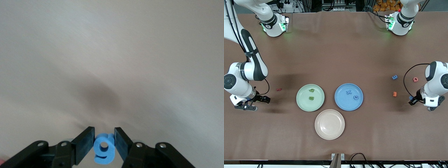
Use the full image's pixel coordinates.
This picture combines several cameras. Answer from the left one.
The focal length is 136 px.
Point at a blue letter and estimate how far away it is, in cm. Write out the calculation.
Location: (103, 152)
Opposite edges: (93, 148), (114, 148)
Span in pixels = 114 − 93 = 21 px
Actual span ≈ 2.2 cm
Depth = focal length × actual span / span in pixels = 136 × 2.2 / 21 = 14.2 cm
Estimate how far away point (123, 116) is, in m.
0.193
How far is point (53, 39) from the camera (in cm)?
17.9
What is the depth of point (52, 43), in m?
0.180
